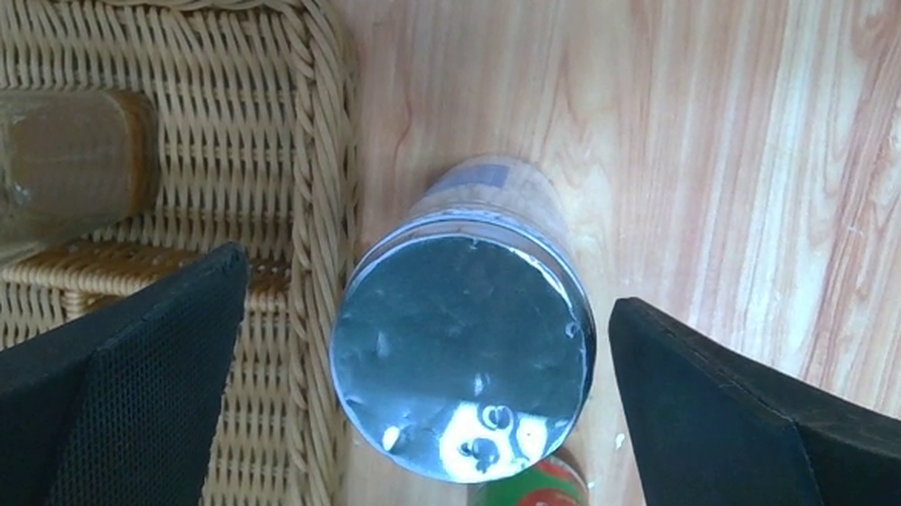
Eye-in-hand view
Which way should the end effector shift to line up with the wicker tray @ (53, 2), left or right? left
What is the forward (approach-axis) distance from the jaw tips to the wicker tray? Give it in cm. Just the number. 16.9
